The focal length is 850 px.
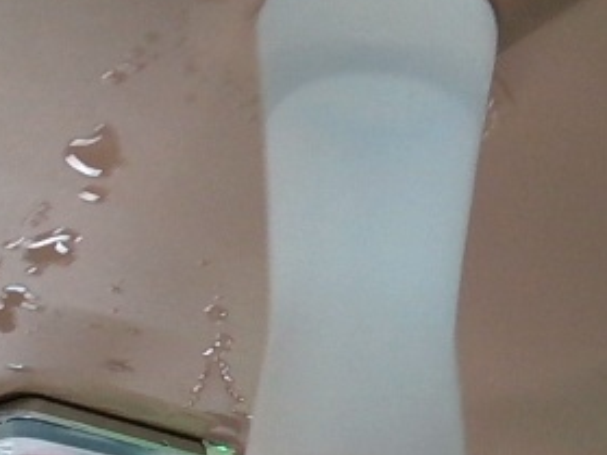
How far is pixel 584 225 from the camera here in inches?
14.04

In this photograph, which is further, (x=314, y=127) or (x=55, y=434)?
(x=55, y=434)

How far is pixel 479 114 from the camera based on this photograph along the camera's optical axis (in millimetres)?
243

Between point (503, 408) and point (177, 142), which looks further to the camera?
point (503, 408)

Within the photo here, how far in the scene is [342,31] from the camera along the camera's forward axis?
0.233m

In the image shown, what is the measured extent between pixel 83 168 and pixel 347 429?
0.202 metres

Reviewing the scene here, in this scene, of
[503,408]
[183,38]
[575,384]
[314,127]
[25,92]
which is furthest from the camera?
[503,408]

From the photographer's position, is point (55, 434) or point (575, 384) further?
point (55, 434)

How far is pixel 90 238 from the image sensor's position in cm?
40.7

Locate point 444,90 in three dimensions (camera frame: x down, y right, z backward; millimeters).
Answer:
(-37, 38, -232)

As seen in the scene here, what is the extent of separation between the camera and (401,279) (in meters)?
0.209

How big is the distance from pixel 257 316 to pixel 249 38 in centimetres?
23.8

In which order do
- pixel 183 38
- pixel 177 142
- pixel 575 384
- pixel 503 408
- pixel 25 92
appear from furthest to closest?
pixel 503 408 > pixel 575 384 > pixel 177 142 > pixel 25 92 > pixel 183 38

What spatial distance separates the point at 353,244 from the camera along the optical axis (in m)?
0.211

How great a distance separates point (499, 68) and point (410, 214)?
0.082 m

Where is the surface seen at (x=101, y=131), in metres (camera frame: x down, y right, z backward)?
(-0.035, -0.076, -0.323)

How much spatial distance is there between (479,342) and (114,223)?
227 millimetres

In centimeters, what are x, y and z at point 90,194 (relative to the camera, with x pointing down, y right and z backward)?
(-1.3, -9.1, -36.7)

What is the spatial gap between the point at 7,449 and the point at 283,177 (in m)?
0.540

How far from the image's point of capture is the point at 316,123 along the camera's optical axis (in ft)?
0.747

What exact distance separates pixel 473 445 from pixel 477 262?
0.367m

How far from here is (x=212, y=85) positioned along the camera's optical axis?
0.294 meters

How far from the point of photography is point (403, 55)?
0.761 ft
